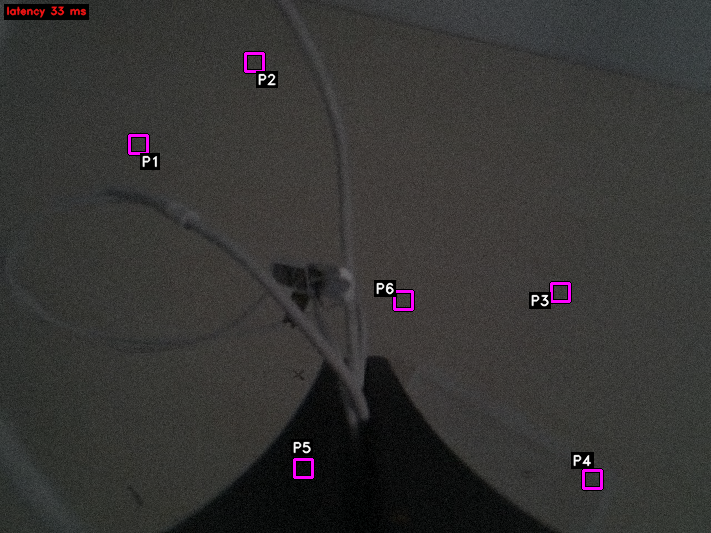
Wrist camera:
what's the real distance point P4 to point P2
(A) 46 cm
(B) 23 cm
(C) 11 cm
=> A
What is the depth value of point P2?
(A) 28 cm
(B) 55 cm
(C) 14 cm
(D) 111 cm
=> B
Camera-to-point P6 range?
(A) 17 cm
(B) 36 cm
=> B
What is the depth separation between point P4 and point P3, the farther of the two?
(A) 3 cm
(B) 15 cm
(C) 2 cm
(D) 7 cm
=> D
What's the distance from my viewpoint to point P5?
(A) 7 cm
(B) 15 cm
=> A
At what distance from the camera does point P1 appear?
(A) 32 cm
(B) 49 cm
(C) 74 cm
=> B
